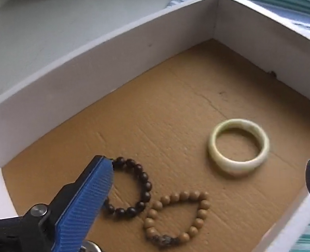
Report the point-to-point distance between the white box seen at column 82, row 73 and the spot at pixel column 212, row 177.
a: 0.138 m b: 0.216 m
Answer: b
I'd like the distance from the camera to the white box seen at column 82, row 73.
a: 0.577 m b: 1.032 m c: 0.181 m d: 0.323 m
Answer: d
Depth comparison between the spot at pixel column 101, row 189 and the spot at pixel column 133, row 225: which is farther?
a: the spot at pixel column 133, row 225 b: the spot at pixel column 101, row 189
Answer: a
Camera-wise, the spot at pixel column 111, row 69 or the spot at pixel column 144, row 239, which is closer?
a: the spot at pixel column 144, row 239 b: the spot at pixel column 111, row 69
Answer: a
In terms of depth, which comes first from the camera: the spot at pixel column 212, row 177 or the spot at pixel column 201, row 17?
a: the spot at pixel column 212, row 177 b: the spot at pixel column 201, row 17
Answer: a
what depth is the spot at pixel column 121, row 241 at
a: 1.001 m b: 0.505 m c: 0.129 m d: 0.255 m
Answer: d
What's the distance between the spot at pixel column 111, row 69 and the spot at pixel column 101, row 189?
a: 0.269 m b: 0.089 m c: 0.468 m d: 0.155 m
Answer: a
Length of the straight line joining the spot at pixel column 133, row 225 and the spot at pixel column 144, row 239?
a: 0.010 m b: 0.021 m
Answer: b
